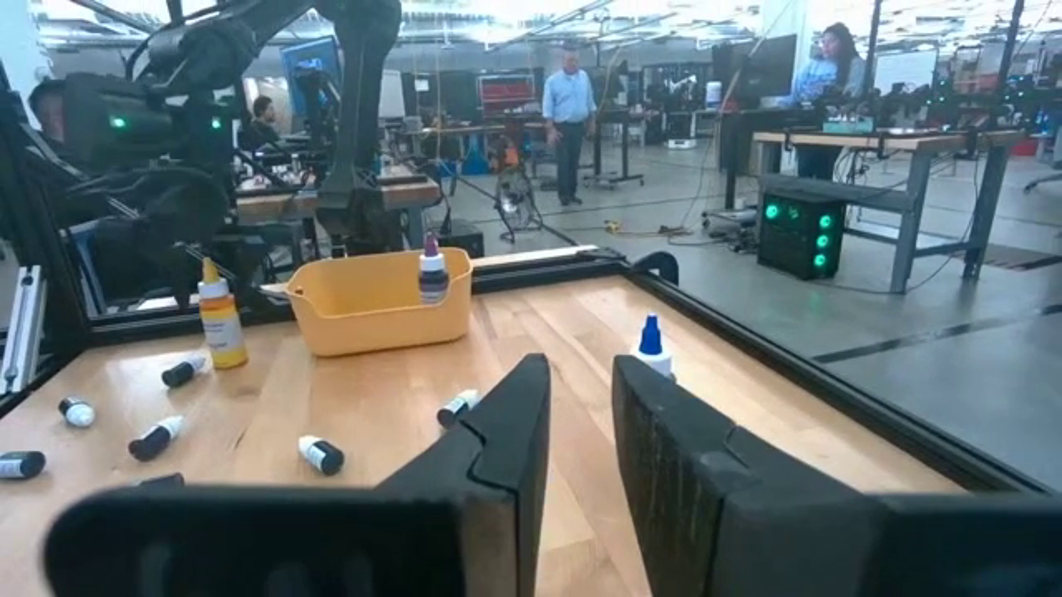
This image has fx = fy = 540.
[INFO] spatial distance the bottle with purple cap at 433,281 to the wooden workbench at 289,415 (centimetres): 20.2
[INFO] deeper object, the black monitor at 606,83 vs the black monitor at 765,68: black monitor at 606,83
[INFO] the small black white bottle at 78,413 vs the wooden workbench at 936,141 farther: wooden workbench
